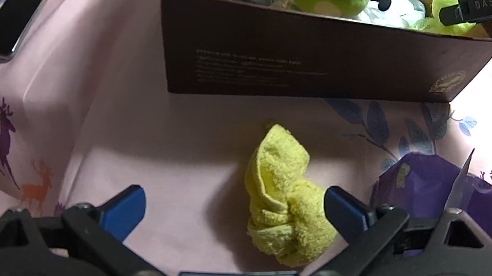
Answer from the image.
Query: would the yellow towel at pixel 290,228 be more than 3cm across
Yes or no?
Result: yes
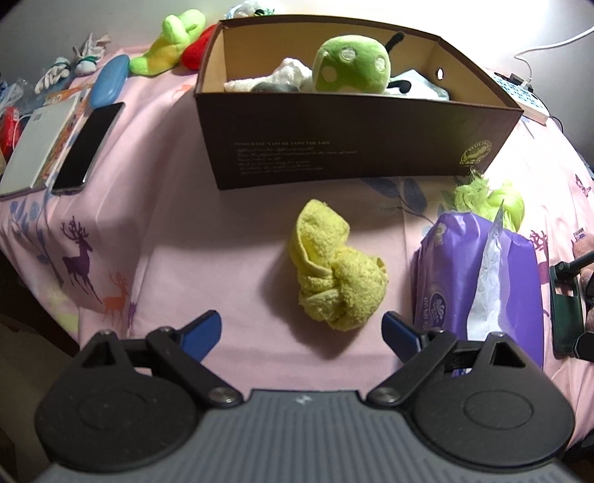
Query: would the yellow cloth at pixel 343,284 be more than 2cm across
Yes or no?
Result: yes
